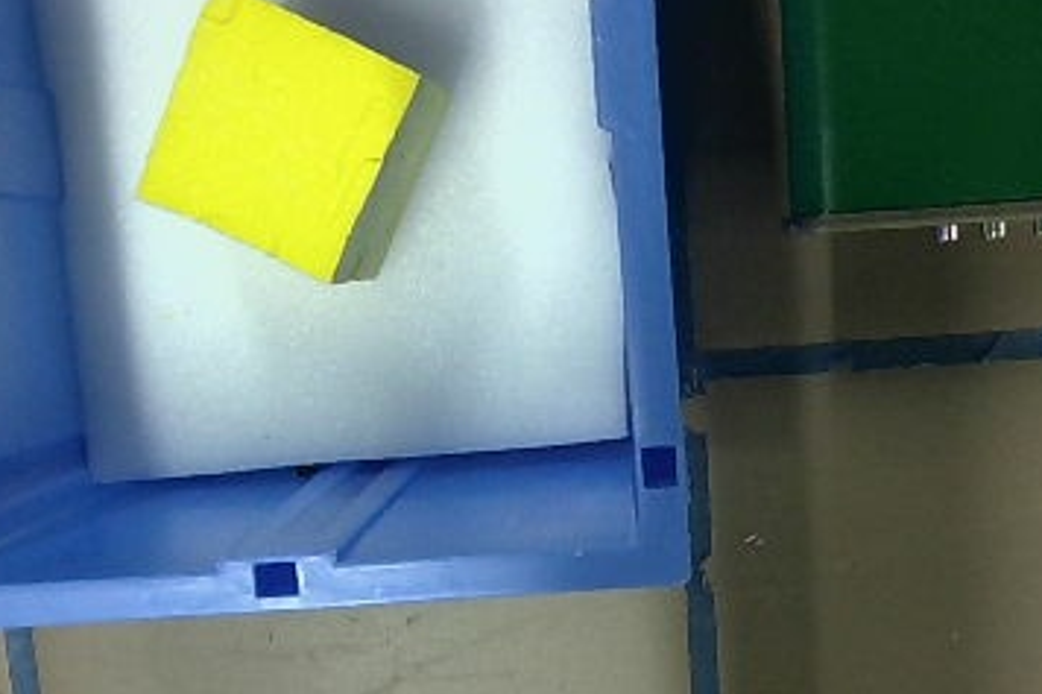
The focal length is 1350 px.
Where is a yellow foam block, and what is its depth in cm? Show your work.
Pixel: (297, 133)
Edge pixels: (178, 86), (405, 188)
Apparent size = sqrt((405 - 178)^2 + (188 - 86)^2) = 249 px
Physical size: about 6.5 cm
Depth = focal length * physical size / apparent size = 1350 * 6.5 / 249 = 35.2 cm
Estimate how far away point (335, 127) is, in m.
0.354
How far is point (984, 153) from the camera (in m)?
0.374
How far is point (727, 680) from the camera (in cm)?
47.2
